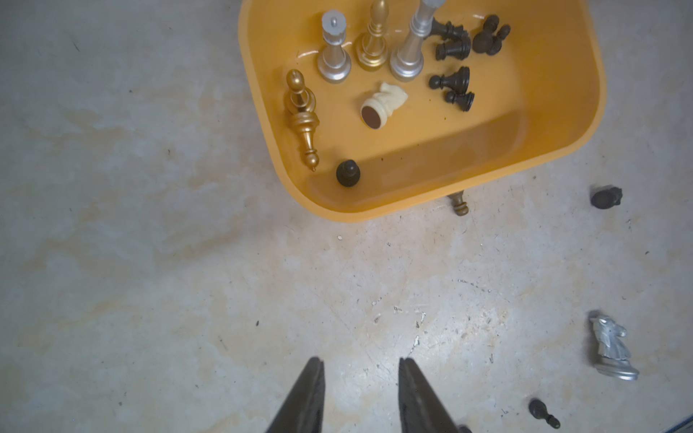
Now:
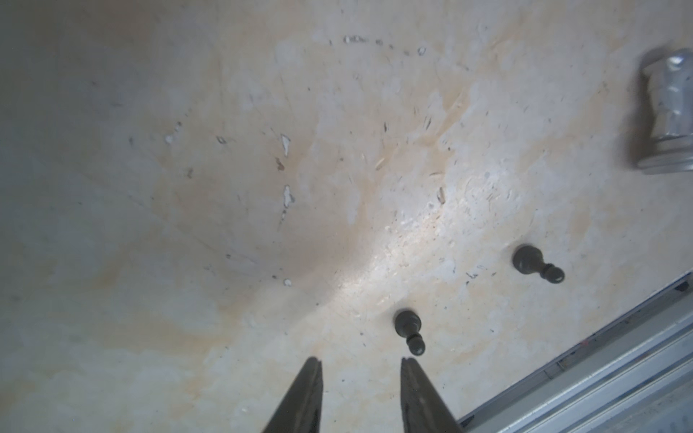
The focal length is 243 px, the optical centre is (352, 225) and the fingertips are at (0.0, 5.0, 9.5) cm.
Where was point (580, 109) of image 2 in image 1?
[561, 329]
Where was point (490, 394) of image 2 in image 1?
out of view
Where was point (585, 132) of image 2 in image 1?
[565, 341]
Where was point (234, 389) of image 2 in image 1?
out of view
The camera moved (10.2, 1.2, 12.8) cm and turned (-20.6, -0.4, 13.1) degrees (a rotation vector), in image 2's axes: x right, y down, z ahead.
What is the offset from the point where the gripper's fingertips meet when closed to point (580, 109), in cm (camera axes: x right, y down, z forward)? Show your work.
Match in image 1: (561, 329)
Lens distortion: small, but non-square pixels can throw off triangulation
Estimated depth ≈ 11.7 cm
Right of the camera ≈ 11.0 cm
Down from the camera ≈ -5.3 cm
From the fingertips = (right, down, depth) - fingertips = (11.0, -5.3, 11.7) - (0.0, 5.0, 9.5) = (11.0, -10.3, 2.2) cm
Between the fingers? no
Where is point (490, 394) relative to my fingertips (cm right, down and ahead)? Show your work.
Match in image 1: out of view, so can't triangulate
Estimated depth ≈ 16.8 cm
Right of the camera ≈ 9.6 cm
Down from the camera ≈ 10.9 cm
From the fingertips = (right, down, depth) - fingertips = (9.6, 10.9, 16.8) - (0.0, 5.0, 9.5) = (9.6, 5.9, 7.3) cm
Between the fingers? no
